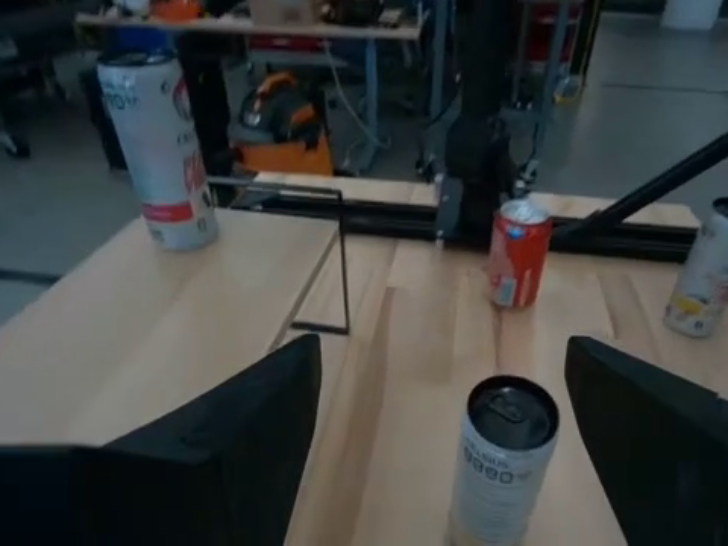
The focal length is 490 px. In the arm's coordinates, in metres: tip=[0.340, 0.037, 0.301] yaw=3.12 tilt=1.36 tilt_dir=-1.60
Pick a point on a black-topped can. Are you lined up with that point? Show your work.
Black-topped can: pixel (510, 422)
Where the gripper would land if lowered straight down: below the picture
Offset right in the picture ≈ 0.051 m
Offset up in the picture ≈ 0.114 m
Picture right, in the arm's axes = (cos(yaw), sin(yaw)) = (cos(3.12), sin(3.12)) = (-1.000, 0.022)
Picture up, in the arm's axes = (-sin(yaw), cos(yaw)) = (-0.022, -1.000)
Move = offset right * picture right + offset up * picture up = 0.051 * (-1.000, 0.022) + 0.114 * (-0.022, -1.000) = (-0.054, -0.113) m
Target = tip + move = (0.340, 0.037) + (-0.054, -0.113) = (0.286, -0.076) m
Distance to move = sqrt((-0.054)^2 + (-0.113)^2) = 0.125 m
Lined up (within 0.02 m)? 0.125 >= 0.02, so no
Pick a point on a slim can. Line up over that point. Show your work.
Slim can: pixel (140, 76)
Where the gripper would land if lowered straight down: below the picture
Offset right in the picture ≈ -0.199 m
Offset up in the picture ≈ 0.279 m
Picture right, in the arm's axes = (cos(yaw), sin(yaw)) = (cos(3.12), sin(3.12)) = (-1.000, 0.022)
Picture up, in the arm's axes = (-sin(yaw), cos(yaw)) = (-0.022, -1.000)
Move = offset right * picture right + offset up * picture up = -0.199 * (-1.000, 0.022) + 0.279 * (-0.022, -1.000) = (0.193, -0.283) m
Target = tip + move = (0.340, 0.037) + (0.193, -0.283) = (0.533, -0.246) m
Distance to move = sqrt(0.193^2 + (-0.283)^2) = 0.343 m
Lined up before the move (within 0.02 m)? 0.343 >= 0.02, so no
